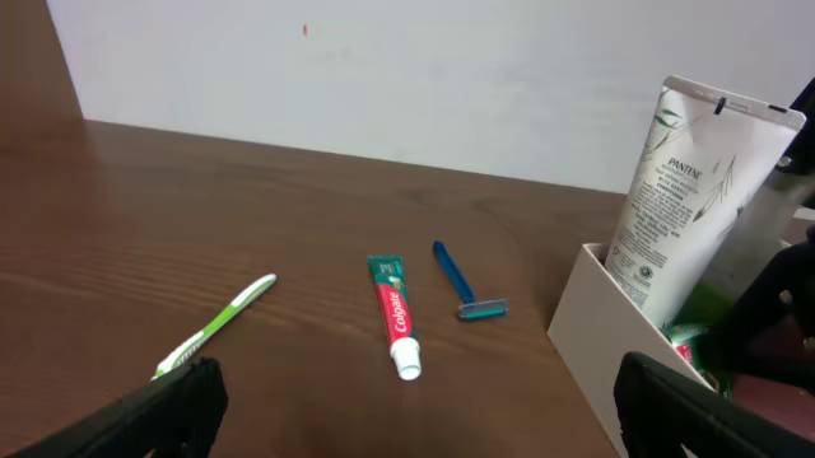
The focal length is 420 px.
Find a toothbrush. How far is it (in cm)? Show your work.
Location: (185, 350)
Opposite edges: (152, 379), (273, 274)
Apparent size = sqrt((273 - 152)^2 + (379 - 274)^2) = 160 px
Physical size ≈ 11.8 cm
Depth = focal length * physical size / apparent size = 420 * 11.8 / 160 = 31.0 cm
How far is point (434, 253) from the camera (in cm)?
43.3
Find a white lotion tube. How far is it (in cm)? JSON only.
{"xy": [720, 134], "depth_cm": 20.7}
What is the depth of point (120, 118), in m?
0.633
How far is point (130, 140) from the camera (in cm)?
59.3
